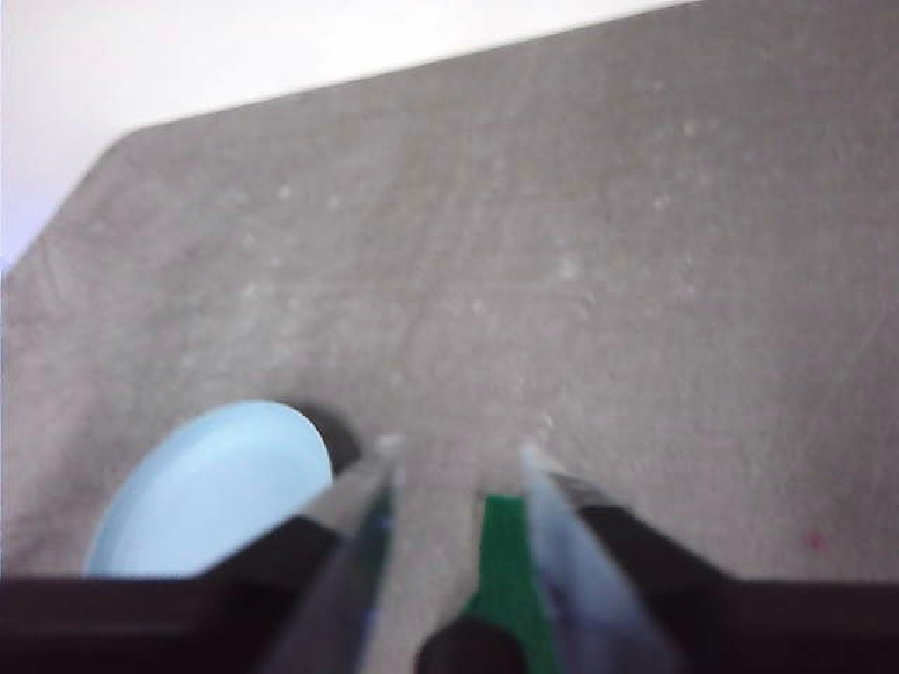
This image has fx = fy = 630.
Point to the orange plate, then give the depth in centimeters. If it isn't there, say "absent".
absent

